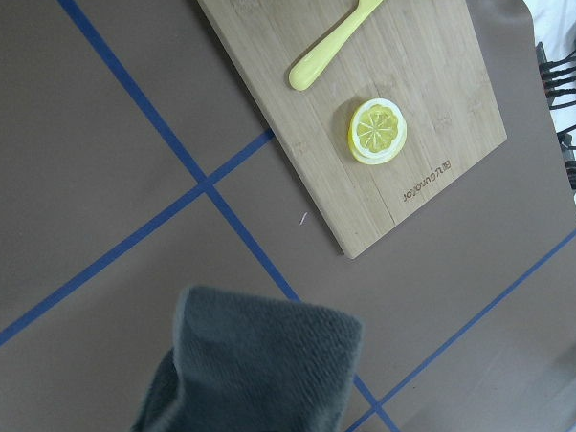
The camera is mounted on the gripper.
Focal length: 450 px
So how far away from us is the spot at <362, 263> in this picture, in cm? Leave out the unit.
52.1
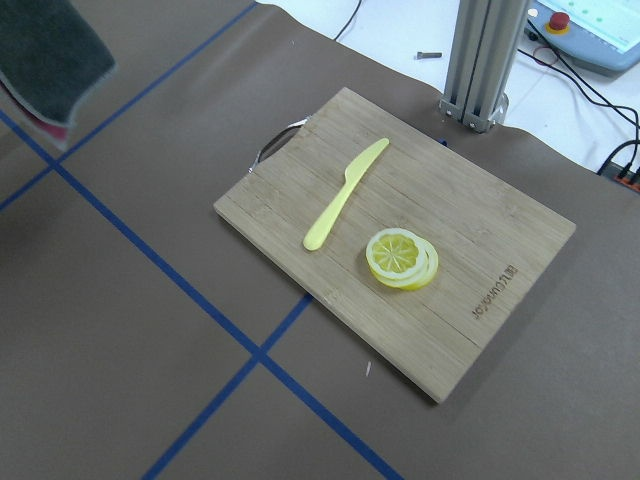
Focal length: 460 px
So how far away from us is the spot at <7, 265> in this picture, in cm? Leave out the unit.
56.2
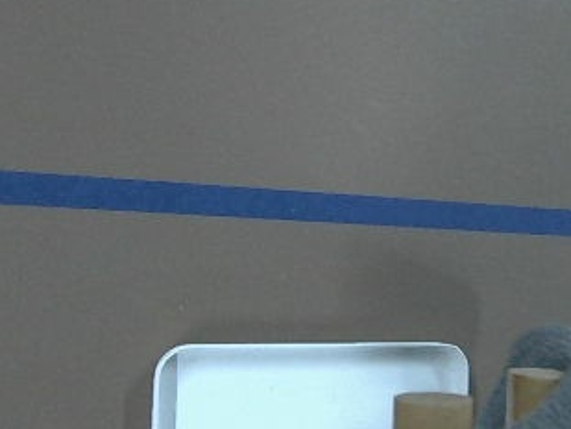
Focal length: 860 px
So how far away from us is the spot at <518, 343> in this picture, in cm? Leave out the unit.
30.1
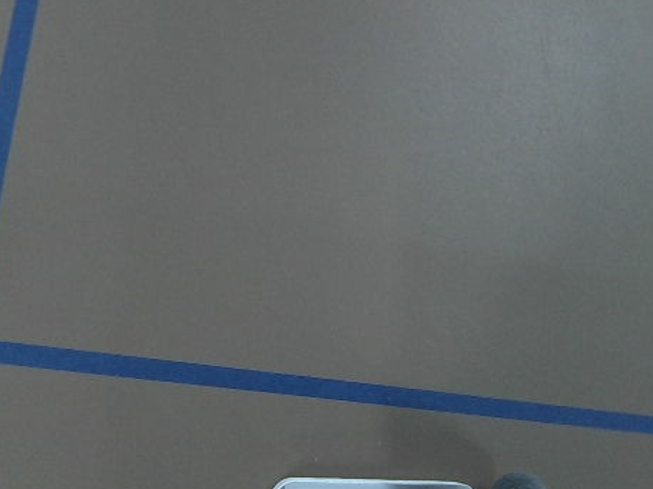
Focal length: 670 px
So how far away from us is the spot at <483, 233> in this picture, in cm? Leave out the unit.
37.1
